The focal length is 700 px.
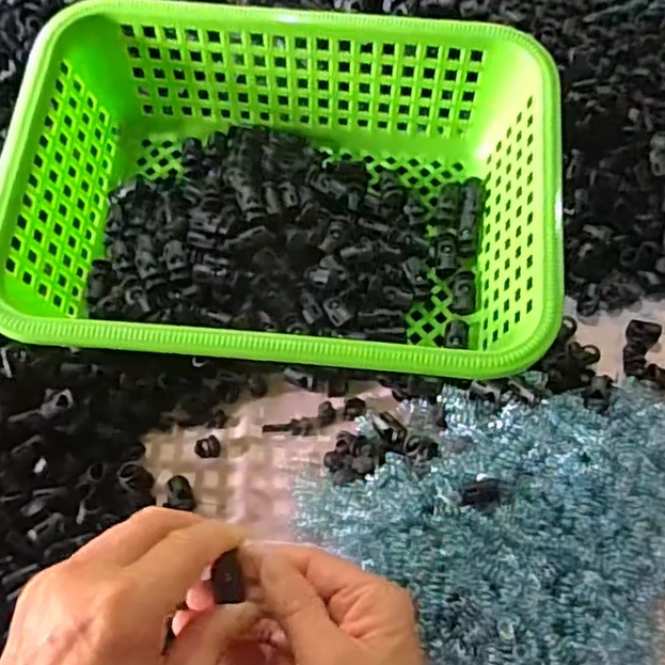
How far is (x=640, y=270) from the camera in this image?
1.511ft

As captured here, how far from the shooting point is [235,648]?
1.032 ft

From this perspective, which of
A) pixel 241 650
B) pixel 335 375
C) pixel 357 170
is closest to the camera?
pixel 241 650

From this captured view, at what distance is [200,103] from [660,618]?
16.33 inches

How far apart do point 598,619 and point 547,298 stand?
0.160 meters

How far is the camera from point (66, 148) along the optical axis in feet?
1.415

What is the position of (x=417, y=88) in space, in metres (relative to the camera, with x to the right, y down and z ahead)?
(0.054, -0.151, 0.453)

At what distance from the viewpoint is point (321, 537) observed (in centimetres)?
36.7

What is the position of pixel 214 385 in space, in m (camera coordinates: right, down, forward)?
(-0.073, 0.035, 0.431)

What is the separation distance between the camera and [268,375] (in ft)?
1.407

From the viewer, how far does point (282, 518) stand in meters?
0.382

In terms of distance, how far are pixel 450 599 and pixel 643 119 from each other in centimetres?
34.3

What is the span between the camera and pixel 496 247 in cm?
42.7

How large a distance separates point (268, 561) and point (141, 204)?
259 millimetres

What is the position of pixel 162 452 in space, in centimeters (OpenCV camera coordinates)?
(-9.9, 7.2, 40.6)

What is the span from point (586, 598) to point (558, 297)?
15.0 centimetres

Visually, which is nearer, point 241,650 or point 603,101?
point 241,650

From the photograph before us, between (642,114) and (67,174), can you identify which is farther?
(642,114)

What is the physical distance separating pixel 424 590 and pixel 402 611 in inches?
1.86

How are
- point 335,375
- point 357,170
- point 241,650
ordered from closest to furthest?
1. point 241,650
2. point 335,375
3. point 357,170

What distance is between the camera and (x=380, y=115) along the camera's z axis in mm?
476

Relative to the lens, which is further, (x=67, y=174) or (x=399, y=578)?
(x=67, y=174)

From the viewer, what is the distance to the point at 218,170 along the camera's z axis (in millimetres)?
459
